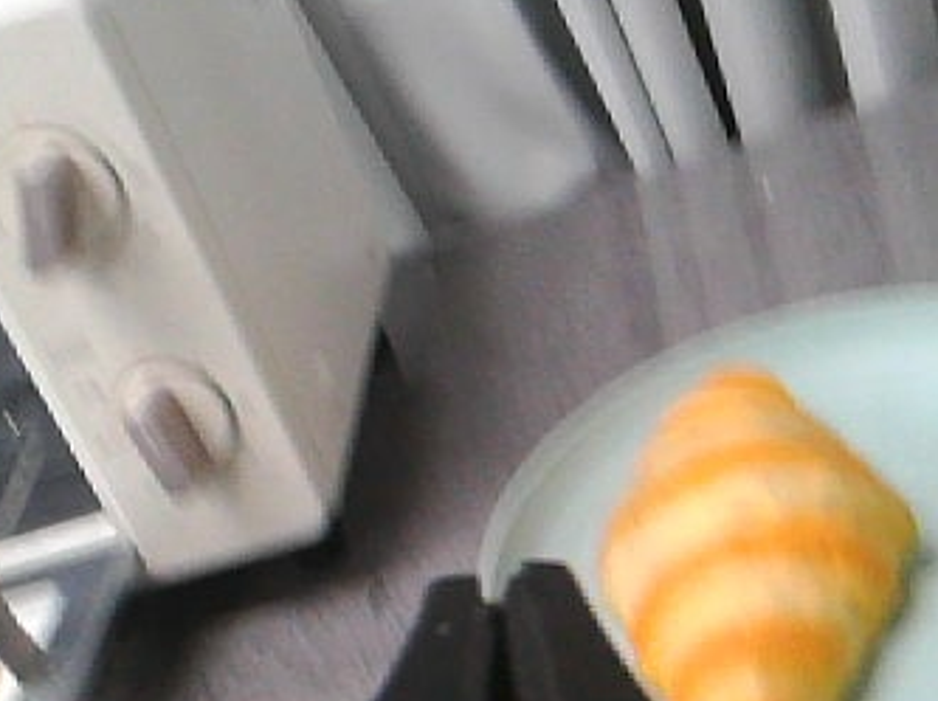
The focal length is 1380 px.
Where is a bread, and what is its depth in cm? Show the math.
Pixel: (759, 544)
Edges: (620, 504), (875, 641)
Apparent size = √((875 - 620)² + (641 - 504)²) = 289 px
Physical size ≈ 7.2 cm
Distance = focal length · physical size / apparent size = 1380 · 7.2 / 289 = 34.4 cm
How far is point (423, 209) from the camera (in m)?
0.73
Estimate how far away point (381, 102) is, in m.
0.71
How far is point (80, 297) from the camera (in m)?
0.40
